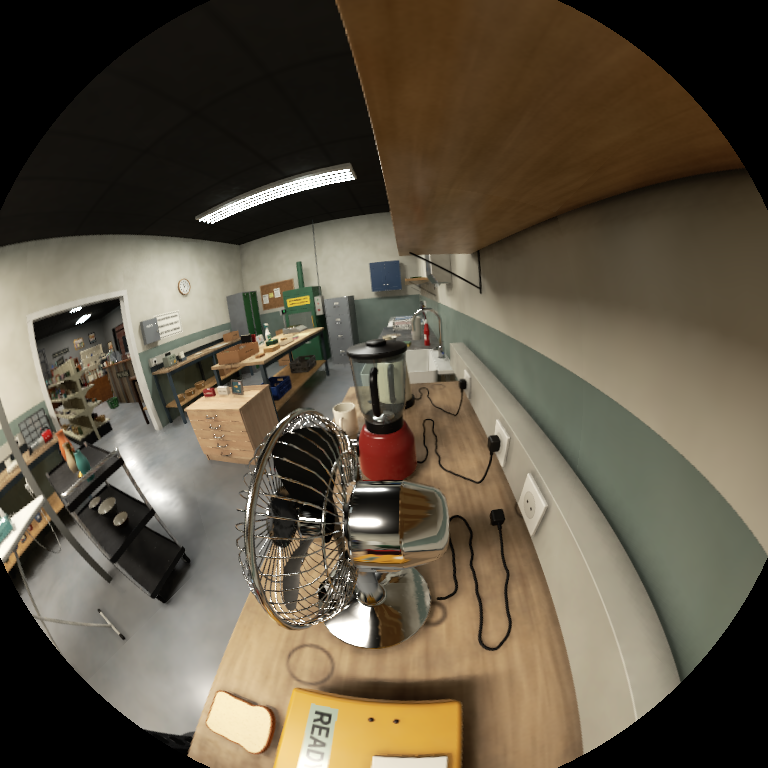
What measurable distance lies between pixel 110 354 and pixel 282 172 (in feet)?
31.12

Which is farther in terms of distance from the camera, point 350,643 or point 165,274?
point 165,274

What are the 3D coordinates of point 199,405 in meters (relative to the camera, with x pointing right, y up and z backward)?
(-1.760, -0.205, -1.974)

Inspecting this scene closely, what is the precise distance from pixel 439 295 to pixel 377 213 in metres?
3.74

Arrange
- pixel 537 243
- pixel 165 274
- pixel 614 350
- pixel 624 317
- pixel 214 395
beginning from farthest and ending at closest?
pixel 165 274
pixel 214 395
pixel 537 243
pixel 614 350
pixel 624 317

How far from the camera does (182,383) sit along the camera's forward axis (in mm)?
3396

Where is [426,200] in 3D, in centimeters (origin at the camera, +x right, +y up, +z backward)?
(6.3, 27.4, -30.7)

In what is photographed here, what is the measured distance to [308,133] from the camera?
1.46 metres

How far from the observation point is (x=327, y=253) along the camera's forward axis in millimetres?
4827

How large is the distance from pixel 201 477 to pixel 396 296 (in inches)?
183.18

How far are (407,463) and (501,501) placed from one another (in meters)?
0.27

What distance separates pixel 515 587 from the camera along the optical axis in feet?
1.07

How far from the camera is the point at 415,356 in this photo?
2.06 meters

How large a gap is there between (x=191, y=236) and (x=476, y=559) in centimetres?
553.5

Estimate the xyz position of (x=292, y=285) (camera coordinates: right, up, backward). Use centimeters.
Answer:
(-203.6, 219.2, -511.2)

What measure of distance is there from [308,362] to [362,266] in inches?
99.44

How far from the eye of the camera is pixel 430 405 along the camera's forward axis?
3.595ft

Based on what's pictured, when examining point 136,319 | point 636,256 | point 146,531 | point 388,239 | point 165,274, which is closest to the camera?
point 636,256

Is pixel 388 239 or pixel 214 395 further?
pixel 388 239

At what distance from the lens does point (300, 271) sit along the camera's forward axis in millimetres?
4678

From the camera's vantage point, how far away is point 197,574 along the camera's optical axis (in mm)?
968

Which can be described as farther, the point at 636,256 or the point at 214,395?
the point at 214,395

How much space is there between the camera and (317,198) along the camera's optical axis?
3.21 meters
